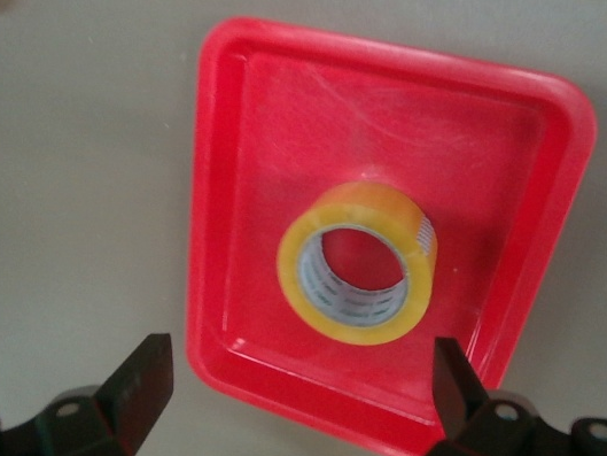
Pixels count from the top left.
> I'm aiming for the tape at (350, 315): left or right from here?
Right
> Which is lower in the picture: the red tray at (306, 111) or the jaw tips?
The jaw tips
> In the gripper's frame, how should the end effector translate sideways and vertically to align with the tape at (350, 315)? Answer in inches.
0.9 inches to the right, then 2.3 inches down
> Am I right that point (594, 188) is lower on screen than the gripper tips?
No
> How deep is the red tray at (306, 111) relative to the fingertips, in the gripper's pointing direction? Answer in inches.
7.2 inches
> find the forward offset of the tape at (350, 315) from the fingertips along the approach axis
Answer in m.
0.165 meters
